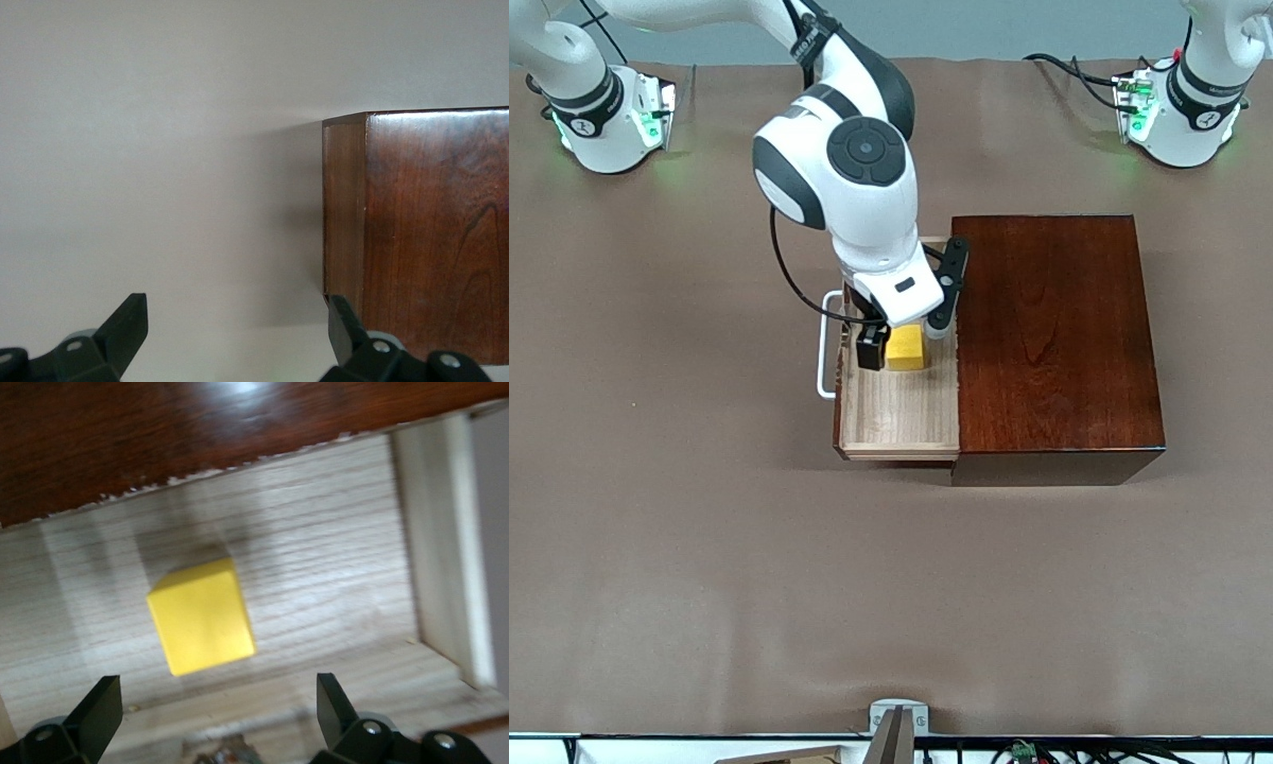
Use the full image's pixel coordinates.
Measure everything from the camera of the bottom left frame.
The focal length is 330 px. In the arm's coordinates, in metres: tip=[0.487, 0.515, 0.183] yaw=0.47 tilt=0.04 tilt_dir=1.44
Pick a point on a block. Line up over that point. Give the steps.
Block: pixel (202, 617)
Where the gripper would land: (220, 668)
Offset right in the picture ≈ -0.009 m
Offset up in the picture ≈ 0.028 m
Picture right, in the arm's axes = (cos(yaw), sin(yaw)) = (cos(0.47), sin(0.47)) = (0.892, 0.453)
Picture up, in the arm's axes = (-sin(yaw), cos(yaw)) = (-0.453, 0.892)
Move = offset right × picture right + offset up × picture up = -0.009 × (0.892, 0.453) + 0.028 × (-0.453, 0.892) = (-0.021, 0.021) m
Goal = tip + move = (0.487, 0.515) + (-0.021, 0.021) = (0.466, 0.536) m
Length of the move = √((-0.021)² + 0.021²) = 0.030 m
Lined up before moving (within 0.02 m)? 0.030 ≥ 0.02, so no
